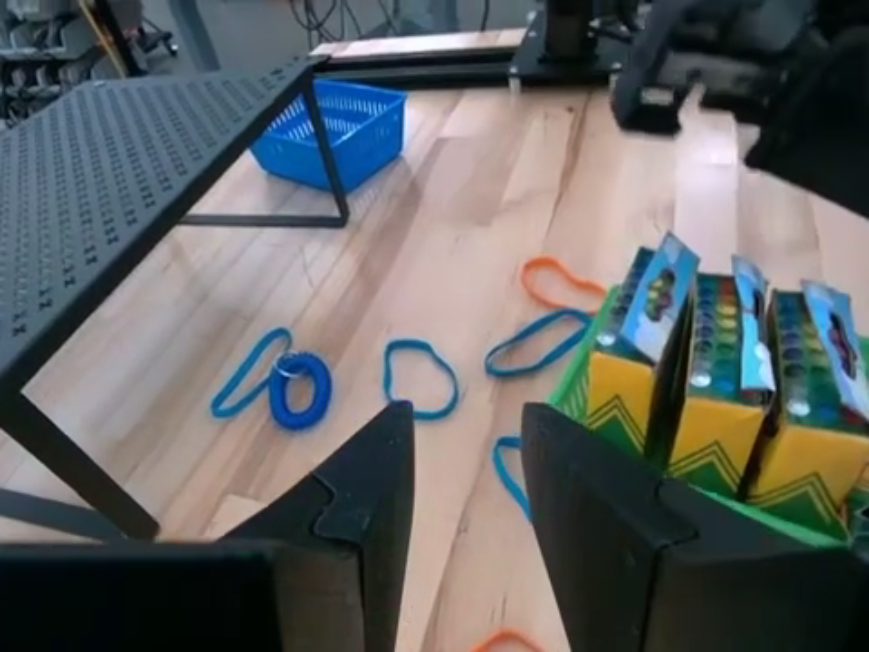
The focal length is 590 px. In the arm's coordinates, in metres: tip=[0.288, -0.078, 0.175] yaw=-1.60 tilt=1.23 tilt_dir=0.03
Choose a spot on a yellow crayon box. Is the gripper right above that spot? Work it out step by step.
Yellow crayon box: at (821, 426)
Where the gripper would land: below the picture
Gap right in the picture ≈ 0.113 m
Gap up in the picture ≈ 0.058 m
Picture right, in the arm's axes = (cos(yaw), sin(yaw)) = (cos(-1.60), sin(-1.60)) = (-0.029, -1.000)
Picture up, in the arm's axes = (-sin(yaw), cos(yaw)) = (1.000, -0.029)
Move = gap right × picture right + gap up × picture up = 0.113 × (-0.029, -1.000) + 0.058 × (1.000, -0.029) = (0.055, -0.115) m
Target = tip + move = (0.288, -0.078) + (0.055, -0.115) = (0.343, -0.193) m
Length of the move = √(0.055² + (-0.115)²) = 0.127 m
Lined up (within 0.02 m)? 0.127 ≥ 0.02, so no
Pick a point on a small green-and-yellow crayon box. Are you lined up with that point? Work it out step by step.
Small green-and-yellow crayon box: at (728, 373)
Where the gripper would land: below the picture
Gap right in the picture ≈ 0.093 m
Gap up in the picture ≈ 0.084 m
Picture right, in the arm's axes = (cos(yaw), sin(yaw)) = (cos(-1.60), sin(-1.60)) = (-0.029, -1.000)
Picture up, in the arm's axes = (-sin(yaw), cos(yaw)) = (1.000, -0.029)
Move = gap right × picture right + gap up × picture up = 0.093 × (-0.029, -1.000) + 0.084 × (1.000, -0.029) = (0.081, -0.095) m
Target = tip + move = (0.288, -0.078) + (0.081, -0.095) = (0.369, -0.173) m
Length of the move = √(0.081² + (-0.095)²) = 0.125 m
Lined up (within 0.02 m)? 0.125 ≥ 0.02, so no
